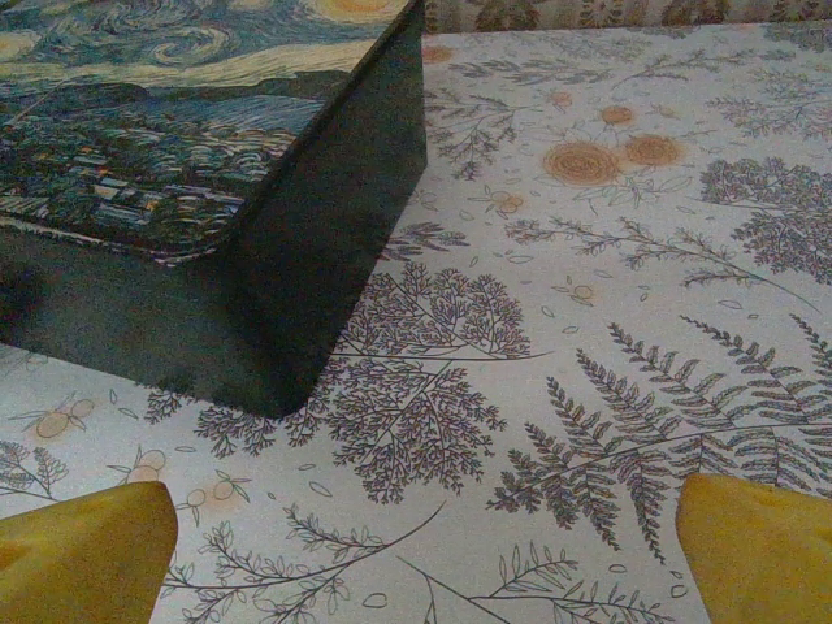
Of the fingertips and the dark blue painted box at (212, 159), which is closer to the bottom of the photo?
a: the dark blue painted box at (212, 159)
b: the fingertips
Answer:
b
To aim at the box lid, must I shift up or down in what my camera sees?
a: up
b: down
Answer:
a
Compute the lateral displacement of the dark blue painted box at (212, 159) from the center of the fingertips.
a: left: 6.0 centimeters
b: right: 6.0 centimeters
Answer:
a
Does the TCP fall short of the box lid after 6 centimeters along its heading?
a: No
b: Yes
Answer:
b
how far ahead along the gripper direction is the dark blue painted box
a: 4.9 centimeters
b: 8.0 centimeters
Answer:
b
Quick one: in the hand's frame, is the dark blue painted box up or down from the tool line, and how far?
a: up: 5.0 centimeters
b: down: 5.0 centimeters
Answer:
a
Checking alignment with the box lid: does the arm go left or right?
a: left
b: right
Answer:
a
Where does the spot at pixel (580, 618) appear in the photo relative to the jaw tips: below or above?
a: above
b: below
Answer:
b
